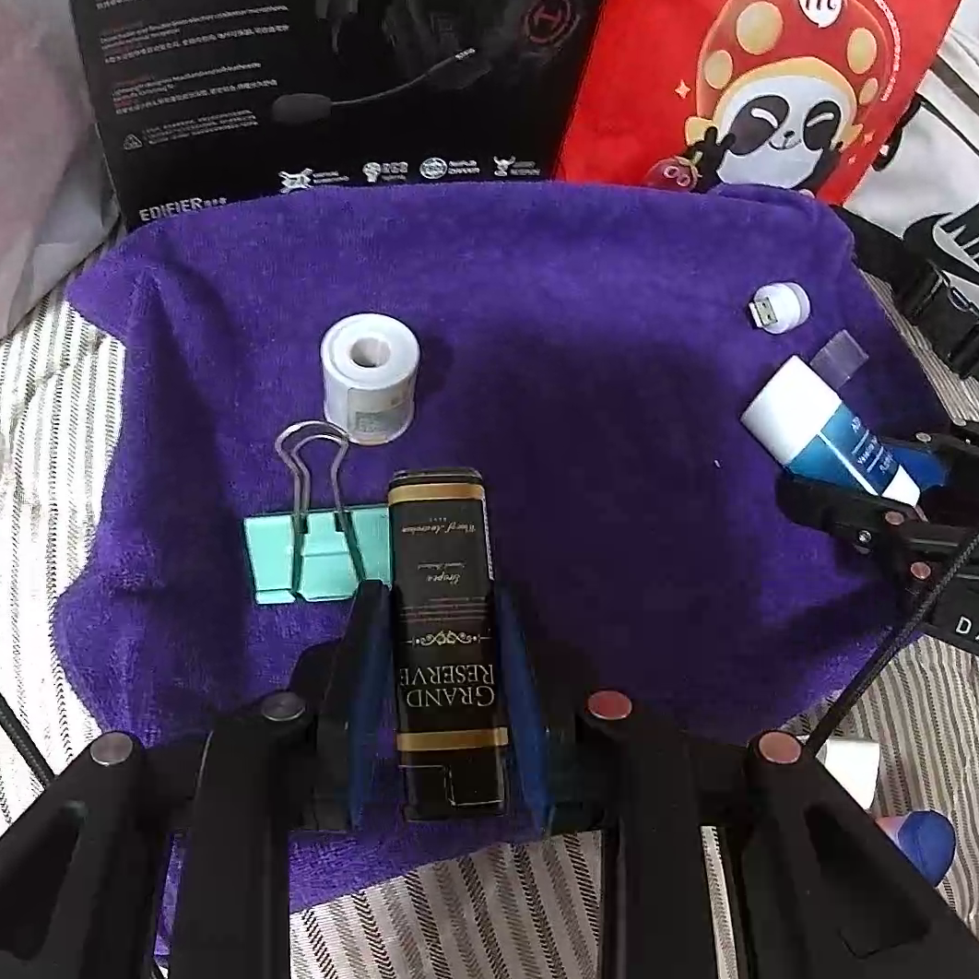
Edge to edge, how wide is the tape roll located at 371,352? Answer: 2.6 cm.
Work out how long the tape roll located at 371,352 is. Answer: 4.1 cm.
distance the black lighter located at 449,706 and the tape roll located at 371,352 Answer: 10.5 cm.
